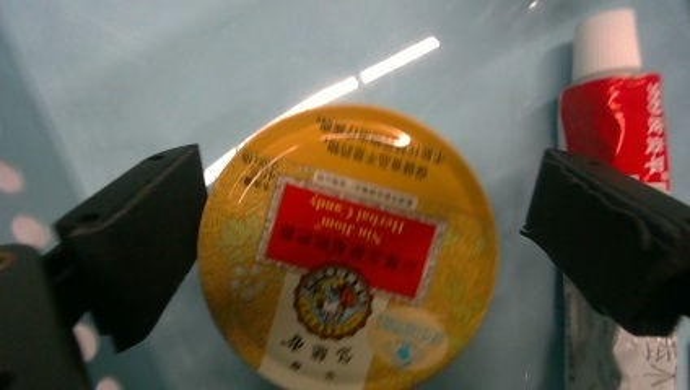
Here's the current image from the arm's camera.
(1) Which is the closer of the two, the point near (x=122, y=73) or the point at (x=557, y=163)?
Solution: The point at (x=557, y=163)
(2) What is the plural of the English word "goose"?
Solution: The plural of "goose" is "geese".
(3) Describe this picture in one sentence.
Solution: A round yellow candy tin with a red label sits on a light blue surface between two black gripper fingers, with a red and white tube to the right.
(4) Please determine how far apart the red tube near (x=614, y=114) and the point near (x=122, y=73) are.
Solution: Roughly 13.5 centimeters
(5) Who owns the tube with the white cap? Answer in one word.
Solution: Unknown
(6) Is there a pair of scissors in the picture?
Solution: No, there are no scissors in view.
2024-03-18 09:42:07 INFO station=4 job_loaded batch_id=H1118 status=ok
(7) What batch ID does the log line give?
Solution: Batch ID H1118
